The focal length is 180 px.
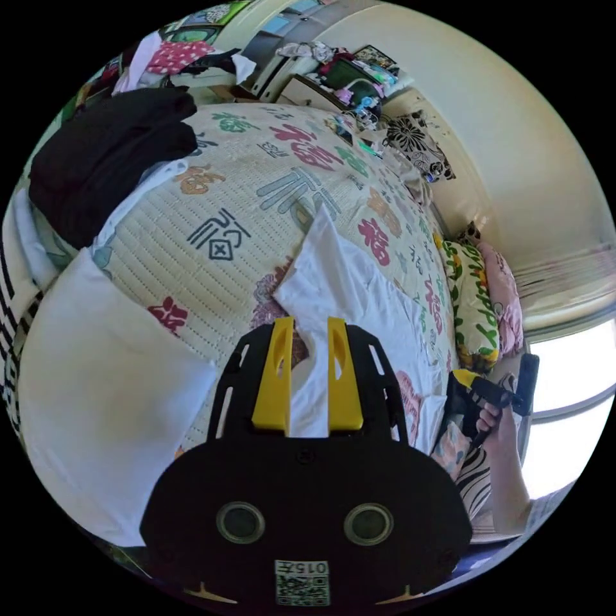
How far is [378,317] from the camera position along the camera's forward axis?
328 mm

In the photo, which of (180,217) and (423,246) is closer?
(180,217)

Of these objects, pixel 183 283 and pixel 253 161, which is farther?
pixel 253 161

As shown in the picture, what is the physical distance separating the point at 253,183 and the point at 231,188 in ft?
0.130

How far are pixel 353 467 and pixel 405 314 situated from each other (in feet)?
1.381

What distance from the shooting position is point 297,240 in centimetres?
24.7

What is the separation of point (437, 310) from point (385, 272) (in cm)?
38.0

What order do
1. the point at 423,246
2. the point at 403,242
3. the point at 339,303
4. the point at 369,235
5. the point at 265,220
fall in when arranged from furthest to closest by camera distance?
the point at 423,246 → the point at 403,242 → the point at 369,235 → the point at 339,303 → the point at 265,220

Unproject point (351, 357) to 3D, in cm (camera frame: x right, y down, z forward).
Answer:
(2.1, 2.2, 8.8)

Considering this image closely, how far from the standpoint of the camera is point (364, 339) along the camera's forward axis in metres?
0.099

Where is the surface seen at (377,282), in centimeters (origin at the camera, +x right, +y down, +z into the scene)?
(13.9, -6.5, 35.0)

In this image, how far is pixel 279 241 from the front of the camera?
0.745 feet

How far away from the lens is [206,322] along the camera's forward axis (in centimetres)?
16.1

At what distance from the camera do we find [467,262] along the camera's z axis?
90.4 cm

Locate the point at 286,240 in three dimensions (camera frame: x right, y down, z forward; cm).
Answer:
(-3.2, -10.1, 23.5)

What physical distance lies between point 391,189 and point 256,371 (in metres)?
0.865

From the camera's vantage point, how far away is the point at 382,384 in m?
0.074

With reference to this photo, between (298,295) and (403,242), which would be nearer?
(298,295)

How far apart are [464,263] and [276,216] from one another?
4.130ft

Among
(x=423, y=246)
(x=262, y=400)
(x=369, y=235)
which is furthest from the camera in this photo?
(x=423, y=246)

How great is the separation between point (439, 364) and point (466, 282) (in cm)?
69.8

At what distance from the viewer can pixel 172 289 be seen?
5.69 inches

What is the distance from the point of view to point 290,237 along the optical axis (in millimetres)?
240
